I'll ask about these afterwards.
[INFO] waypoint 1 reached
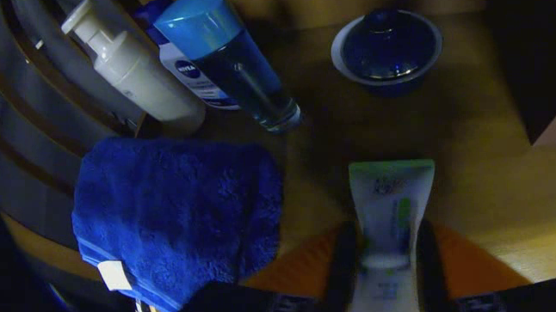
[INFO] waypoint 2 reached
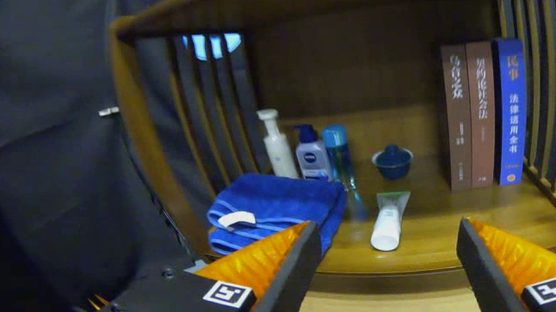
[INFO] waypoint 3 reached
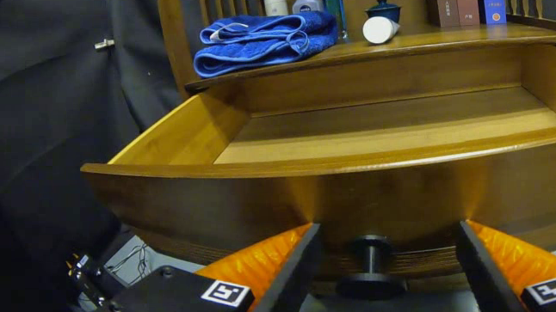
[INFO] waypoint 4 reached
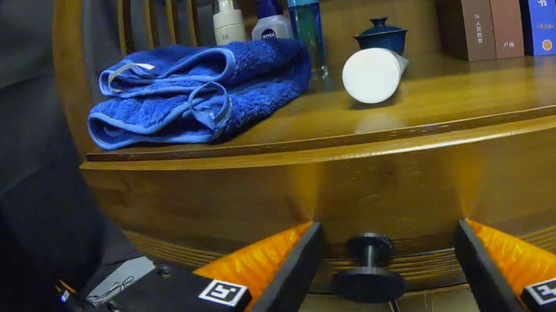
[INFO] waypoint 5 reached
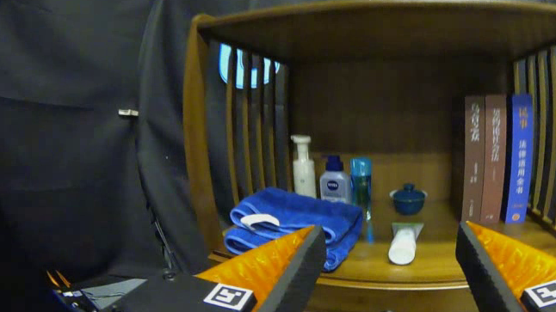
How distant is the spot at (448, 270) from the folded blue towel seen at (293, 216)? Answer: About 0.240 meters.
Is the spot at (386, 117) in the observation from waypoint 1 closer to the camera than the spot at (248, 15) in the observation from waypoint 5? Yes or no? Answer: Yes.
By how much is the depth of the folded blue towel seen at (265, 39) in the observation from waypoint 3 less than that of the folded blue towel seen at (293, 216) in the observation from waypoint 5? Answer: 0.097 meters.
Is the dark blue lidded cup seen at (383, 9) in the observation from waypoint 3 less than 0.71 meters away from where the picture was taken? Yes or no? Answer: Yes.
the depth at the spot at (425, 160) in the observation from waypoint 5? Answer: About 0.575 meters.
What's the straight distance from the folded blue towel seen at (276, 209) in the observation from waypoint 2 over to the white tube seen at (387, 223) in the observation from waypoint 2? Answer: About 0.156 meters.
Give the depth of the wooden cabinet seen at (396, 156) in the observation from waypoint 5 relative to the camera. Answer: About 0.605 meters.
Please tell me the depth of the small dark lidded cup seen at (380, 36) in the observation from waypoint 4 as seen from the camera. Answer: About 0.295 meters.
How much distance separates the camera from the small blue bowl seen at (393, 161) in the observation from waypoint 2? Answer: About 0.466 meters.
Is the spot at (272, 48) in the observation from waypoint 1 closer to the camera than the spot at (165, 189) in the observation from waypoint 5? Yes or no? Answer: Yes.
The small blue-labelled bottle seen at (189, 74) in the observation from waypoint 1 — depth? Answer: About 0.227 meters.
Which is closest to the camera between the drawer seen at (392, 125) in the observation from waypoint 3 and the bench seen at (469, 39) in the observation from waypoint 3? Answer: The bench.
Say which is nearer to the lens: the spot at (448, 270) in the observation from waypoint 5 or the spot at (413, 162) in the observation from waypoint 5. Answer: The spot at (448, 270) in the observation from waypoint 5.
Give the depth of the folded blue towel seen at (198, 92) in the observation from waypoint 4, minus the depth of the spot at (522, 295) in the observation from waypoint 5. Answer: 0.113 meters.
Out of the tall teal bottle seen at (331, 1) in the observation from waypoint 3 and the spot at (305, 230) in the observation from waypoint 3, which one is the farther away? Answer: The tall teal bottle seen at (331, 1) in the observation from waypoint 3.
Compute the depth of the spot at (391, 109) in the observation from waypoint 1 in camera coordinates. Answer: About 0.193 meters.
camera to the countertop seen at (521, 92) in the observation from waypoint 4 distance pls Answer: About 0.112 meters.
